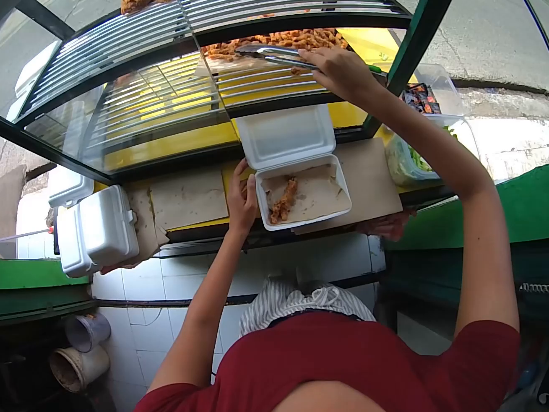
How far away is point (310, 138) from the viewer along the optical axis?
0.55 meters

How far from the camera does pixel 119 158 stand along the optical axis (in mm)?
564

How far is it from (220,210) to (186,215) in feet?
0.27

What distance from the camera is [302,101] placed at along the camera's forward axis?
0.45 meters

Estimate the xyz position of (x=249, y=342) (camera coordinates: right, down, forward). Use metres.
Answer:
(-0.026, 0.161, 0.272)

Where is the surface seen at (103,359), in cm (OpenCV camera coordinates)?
(-112.8, 107.6, 123.5)

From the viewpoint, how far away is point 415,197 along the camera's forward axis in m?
0.63

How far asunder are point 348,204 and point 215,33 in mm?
393

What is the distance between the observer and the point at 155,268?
1.40 metres

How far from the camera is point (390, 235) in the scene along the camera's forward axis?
0.78 metres

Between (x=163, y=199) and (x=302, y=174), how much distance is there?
0.33 m

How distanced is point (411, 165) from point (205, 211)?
0.45m

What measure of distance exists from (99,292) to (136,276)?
14.75 inches

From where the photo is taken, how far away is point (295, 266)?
1.38 meters

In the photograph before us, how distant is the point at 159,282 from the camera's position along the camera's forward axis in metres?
1.41

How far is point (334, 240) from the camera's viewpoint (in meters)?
1.32

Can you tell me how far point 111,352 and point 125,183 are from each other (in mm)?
1503

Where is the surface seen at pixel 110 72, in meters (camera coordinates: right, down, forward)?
(-0.218, -0.182, 0.262)
